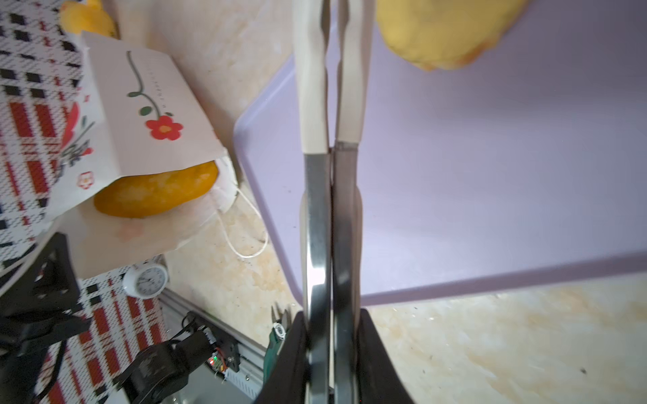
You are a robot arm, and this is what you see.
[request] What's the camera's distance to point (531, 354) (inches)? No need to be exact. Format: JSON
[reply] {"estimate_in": 7}
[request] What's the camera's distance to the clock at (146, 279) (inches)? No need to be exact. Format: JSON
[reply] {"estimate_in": 23}
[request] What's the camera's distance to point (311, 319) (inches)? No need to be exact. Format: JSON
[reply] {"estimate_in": 3}
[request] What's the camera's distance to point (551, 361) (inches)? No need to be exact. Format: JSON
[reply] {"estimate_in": 7}
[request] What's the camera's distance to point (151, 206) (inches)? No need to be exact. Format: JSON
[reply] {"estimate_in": 14}
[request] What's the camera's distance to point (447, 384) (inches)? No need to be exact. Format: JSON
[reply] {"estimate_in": 9}
